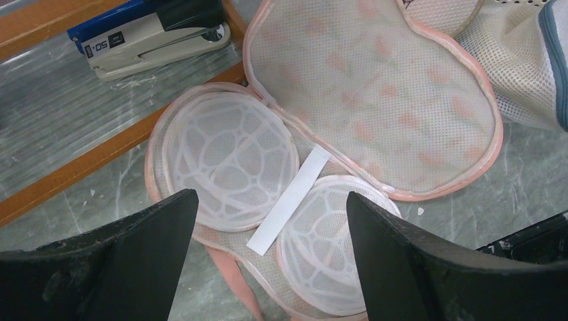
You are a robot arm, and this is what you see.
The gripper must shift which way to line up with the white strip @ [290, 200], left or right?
Looks like right.
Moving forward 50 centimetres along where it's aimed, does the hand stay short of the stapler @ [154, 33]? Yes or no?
No.
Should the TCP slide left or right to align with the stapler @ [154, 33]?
My answer: left.
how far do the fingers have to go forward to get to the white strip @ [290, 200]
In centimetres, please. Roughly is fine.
About 9 centimetres along the axis.
